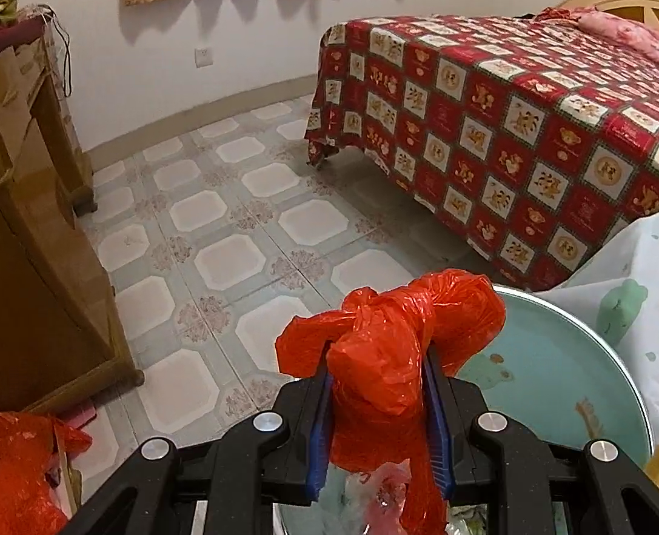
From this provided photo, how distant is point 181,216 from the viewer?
1.24m

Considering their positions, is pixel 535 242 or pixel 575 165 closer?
pixel 575 165

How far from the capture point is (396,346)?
0.312 ft

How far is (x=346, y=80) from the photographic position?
1.03m

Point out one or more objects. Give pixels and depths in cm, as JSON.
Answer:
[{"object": "red bag", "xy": [384, 377], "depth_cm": 8.8}, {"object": "green bin", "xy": [560, 377], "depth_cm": 22.2}]

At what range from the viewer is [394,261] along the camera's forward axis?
42.01 inches

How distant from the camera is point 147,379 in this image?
2.708ft

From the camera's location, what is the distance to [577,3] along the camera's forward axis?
1.57m

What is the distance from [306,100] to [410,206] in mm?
1028

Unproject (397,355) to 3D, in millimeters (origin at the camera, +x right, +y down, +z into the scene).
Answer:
(17, 23, 93)

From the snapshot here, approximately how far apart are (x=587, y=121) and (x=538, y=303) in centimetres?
49.3

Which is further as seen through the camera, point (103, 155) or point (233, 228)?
point (103, 155)

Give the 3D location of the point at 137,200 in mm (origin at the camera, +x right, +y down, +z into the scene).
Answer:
(-760, -252, 1315)

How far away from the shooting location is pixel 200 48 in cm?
144.6

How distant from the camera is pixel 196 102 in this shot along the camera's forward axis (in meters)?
1.63

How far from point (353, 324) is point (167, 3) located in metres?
1.74

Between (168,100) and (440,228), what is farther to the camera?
(168,100)

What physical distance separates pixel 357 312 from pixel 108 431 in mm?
907
